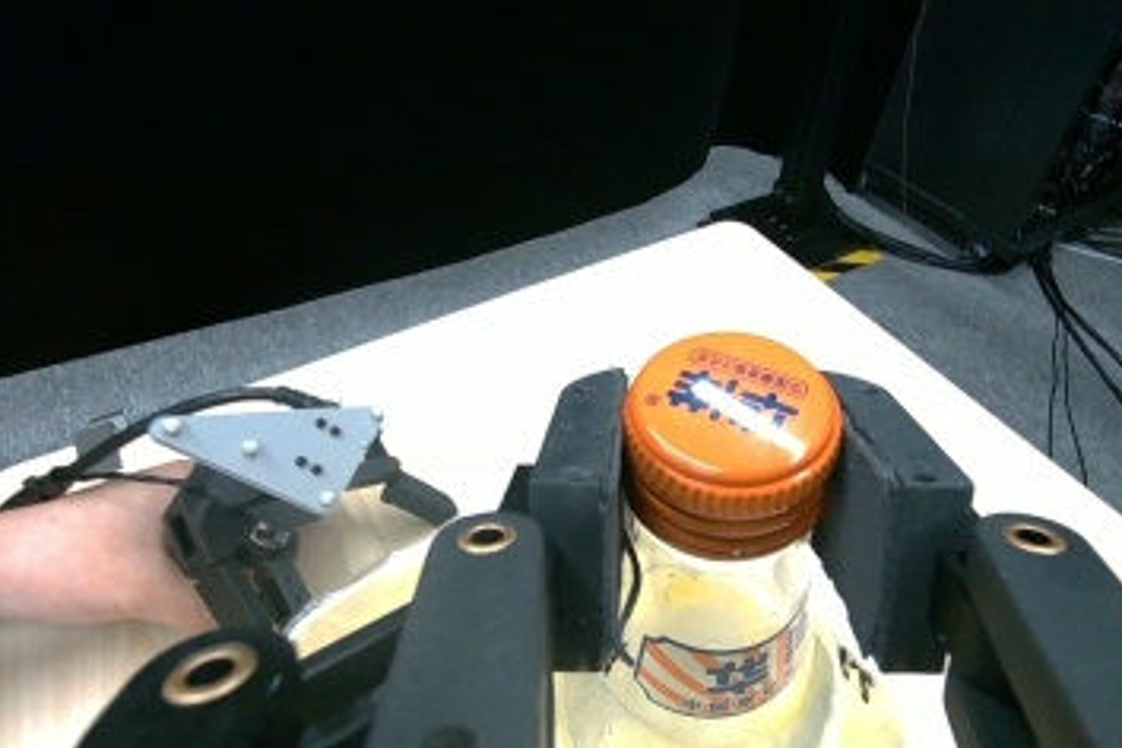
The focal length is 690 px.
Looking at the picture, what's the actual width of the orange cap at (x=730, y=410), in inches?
1.0 inches

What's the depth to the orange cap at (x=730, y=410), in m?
0.087 metres

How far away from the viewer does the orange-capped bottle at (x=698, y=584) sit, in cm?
9.0 centimetres

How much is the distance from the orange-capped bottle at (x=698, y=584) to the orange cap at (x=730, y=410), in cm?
2.3 centimetres

